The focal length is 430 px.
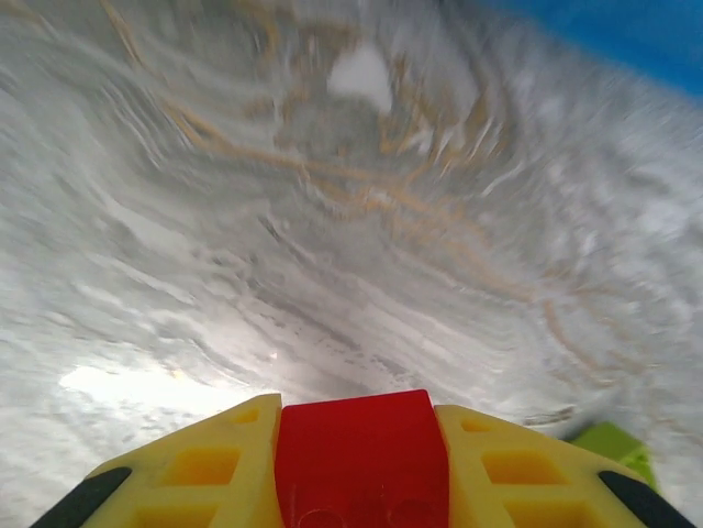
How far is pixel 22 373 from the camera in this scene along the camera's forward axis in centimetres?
12.5

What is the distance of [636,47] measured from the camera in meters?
0.155

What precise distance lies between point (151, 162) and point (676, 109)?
0.188m

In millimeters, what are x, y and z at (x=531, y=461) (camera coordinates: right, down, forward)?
(27, 31, 67)

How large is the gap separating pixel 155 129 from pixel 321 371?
9.1cm

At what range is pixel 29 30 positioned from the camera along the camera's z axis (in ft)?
0.365

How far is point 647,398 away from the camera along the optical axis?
0.185m

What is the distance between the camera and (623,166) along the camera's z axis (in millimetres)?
162

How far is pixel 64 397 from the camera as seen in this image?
12.9 centimetres

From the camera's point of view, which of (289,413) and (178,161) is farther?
(178,161)

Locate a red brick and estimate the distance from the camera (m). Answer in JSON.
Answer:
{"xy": [363, 455], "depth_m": 0.070}

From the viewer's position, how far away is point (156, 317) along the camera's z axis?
0.430ft

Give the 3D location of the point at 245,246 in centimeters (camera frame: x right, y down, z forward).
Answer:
(-3.5, -0.5, 13.4)

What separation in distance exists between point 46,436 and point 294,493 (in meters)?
0.104

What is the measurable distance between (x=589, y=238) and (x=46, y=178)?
0.181 m

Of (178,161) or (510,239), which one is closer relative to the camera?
(178,161)

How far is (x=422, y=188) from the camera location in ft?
0.473

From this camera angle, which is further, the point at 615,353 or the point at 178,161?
the point at 615,353
